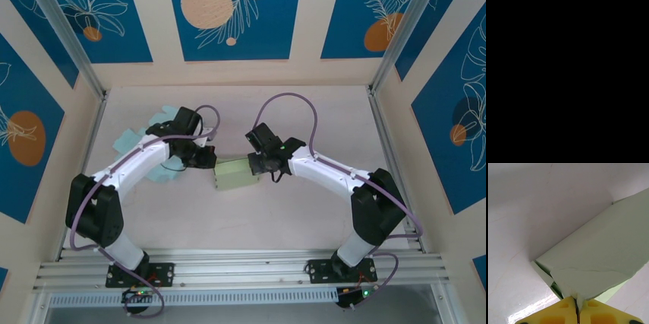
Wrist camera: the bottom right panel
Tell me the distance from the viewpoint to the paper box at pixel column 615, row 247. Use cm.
10.5 cm.

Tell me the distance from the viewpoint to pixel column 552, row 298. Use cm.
21.7 cm.

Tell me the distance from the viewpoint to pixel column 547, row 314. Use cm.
7.1 cm.

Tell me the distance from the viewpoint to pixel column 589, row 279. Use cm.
9.2 cm.

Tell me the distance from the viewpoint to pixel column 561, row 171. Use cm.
20.3 cm.

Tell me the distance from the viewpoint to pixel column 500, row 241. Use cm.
18.5 cm.

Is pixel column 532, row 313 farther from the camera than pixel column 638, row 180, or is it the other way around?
Pixel column 638, row 180.

